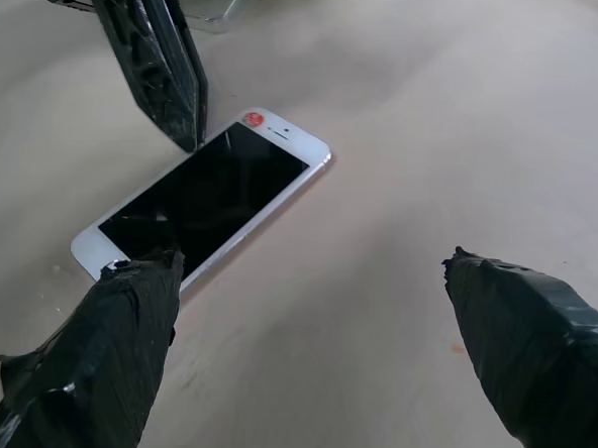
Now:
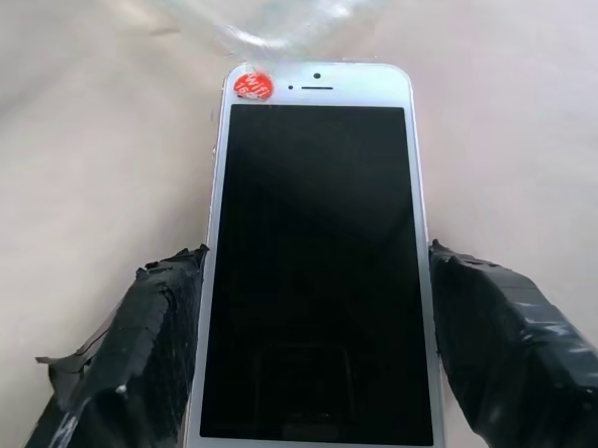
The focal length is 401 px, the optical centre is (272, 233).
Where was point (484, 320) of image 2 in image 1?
on the gripper
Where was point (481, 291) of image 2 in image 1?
on the gripper
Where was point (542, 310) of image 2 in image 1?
on the gripper
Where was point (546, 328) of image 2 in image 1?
on the gripper
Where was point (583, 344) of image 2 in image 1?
on the gripper
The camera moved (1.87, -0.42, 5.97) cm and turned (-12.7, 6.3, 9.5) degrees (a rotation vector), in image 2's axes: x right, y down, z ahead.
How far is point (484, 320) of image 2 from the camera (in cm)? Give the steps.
Match in image 1: it moves with the camera, so can't triangulate
Estimated depth: about 7.1 cm
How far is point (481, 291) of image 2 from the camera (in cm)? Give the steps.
Match in image 1: it moves with the camera, so can't triangulate
Estimated depth: about 7.3 cm
